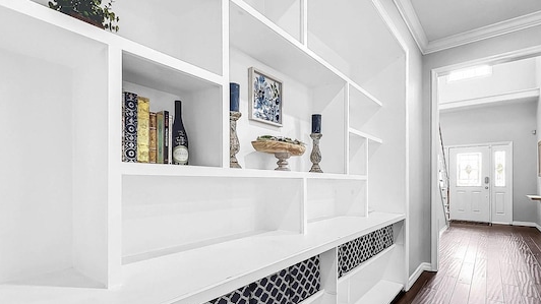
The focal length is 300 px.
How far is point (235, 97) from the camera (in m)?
1.386
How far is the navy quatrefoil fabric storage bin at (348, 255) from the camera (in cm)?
186.2
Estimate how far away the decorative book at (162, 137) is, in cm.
109.9
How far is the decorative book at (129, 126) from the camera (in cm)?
99.8
